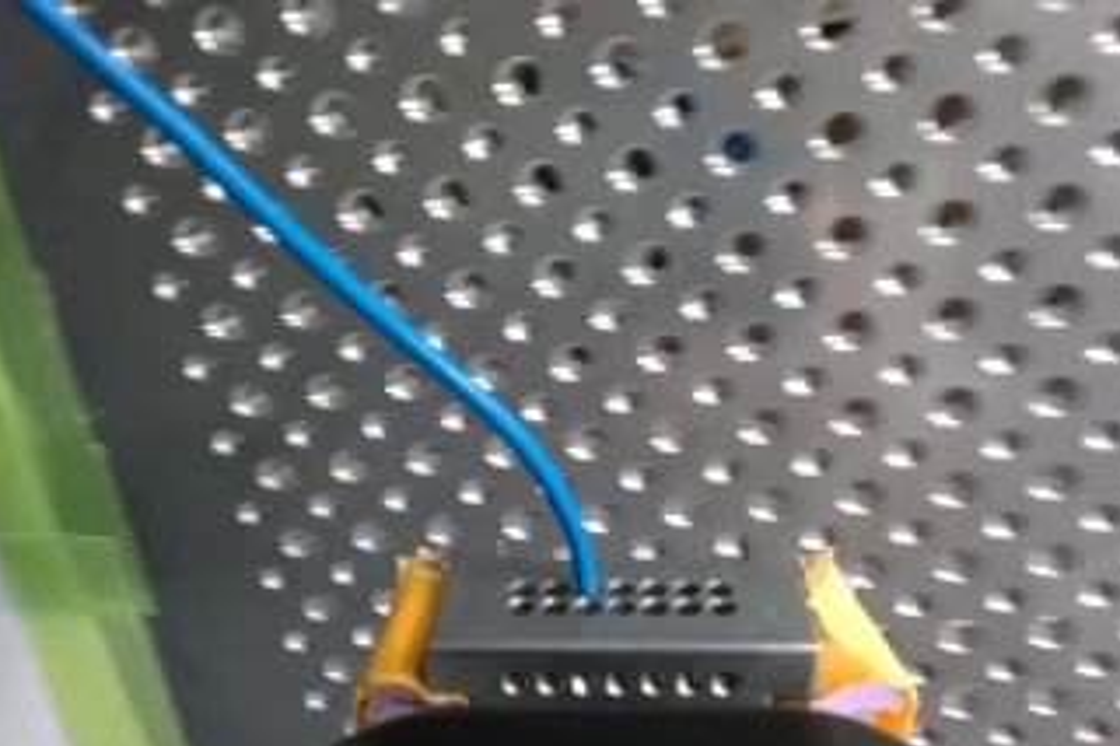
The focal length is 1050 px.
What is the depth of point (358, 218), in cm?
23.1
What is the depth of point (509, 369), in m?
0.24
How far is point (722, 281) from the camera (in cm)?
22.2
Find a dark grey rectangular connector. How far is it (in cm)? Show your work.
Position in the image: (694, 635)
Edge pixels: (435, 631), (813, 637)
Size in the image = √((813 − 435)² + (637 − 631)²) = 378 px
True size ≈ 4.0 cm
Distance = focal length × true size ÷ size in the image = 1050 × 4.0 ÷ 378 = 11.1 cm
